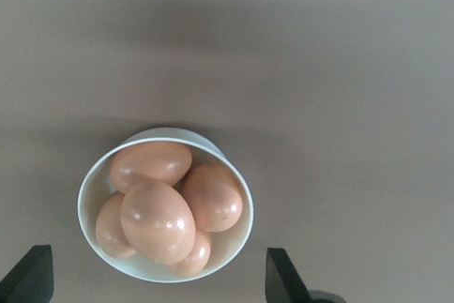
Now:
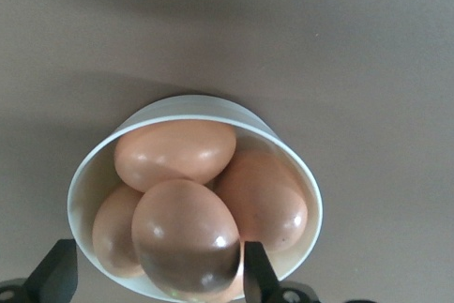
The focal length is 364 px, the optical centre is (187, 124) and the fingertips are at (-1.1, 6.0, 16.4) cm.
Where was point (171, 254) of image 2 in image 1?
[146, 233]
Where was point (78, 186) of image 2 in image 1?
[84, 193]
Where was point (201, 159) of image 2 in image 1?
[167, 168]
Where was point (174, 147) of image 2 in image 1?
[149, 160]
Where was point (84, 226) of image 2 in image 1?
[90, 224]
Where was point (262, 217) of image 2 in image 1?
[208, 204]
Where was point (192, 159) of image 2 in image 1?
[161, 167]
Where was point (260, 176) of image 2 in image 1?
[208, 179]
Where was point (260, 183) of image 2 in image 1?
[208, 183]
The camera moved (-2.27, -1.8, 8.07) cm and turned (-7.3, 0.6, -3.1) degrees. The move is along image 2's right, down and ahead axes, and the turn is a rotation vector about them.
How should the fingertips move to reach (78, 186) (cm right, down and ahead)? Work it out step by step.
Same point in image 1: (84, 193)
Lens distortion: small
With the camera's turn undone = (84, 193) rotated by (7.3, -0.6, 3.1) degrees = (79, 140)
Shift in y = 140 - 186 = -46 px
Pixels from centre = 140 - 124 = 16 px
Depth = (focal length * move down - pixels from centre * move ahead) / shift = (364 * (-1.8) - 16 * 8.07) / (-46) = (-655.2 - 129.12) / (-46) = -784.32 / (-46) = 17.1 cm
Right of the camera = (x - centre x) * depth / focal length = (78 - 187) * 17.1 / 364 = -5.1 cm
Down from the camera = (y - centre y) * depth / focal length = (186 - 124) * 17.1 / 364 = 2.9 cm
Offset = (right, down, depth) - fingertips = (-5.1, 2.9, 17.1) - (-1.1, 6.0, 16.4) = (-4.0, -3.1, 0.7) cm
Would closing now pinch that exact spot? no
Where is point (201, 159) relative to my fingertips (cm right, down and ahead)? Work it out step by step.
Same point in image 1: (167, 168)
Lens distortion: small
With the camera's turn undone = (167, 168) rotated by (7.3, -0.6, 3.1) degrees = (162, 120)
Shift in x = 162 - 201 = -39 px
Pixels from centre = 162 - 187 = -25 px
Depth = (focal length * move right - pixels from centre * move ahead) / shift = (364 * (-2.27) - (-25) * 8.07) / (-39) = (-826.28 - (-201.75)) / (-39) = -624.53 / (-39) = 16.0 cm
Right of the camera = (x - centre x) * depth / focal length = (201 - 187) * 16.0 / 364 = 0.6 cm
Down from the camera = (y - centre y) * depth / focal length = (159 - 124) * 16.0 / 364 = 1.5 cm
Offset = (right, down, depth) - fingertips = (0.6, 1.5, 16.0) - (-1.1, 6.0, 16.4) = (1.7, -4.5, -0.4) cm
Would closing now pinch that exact spot? no
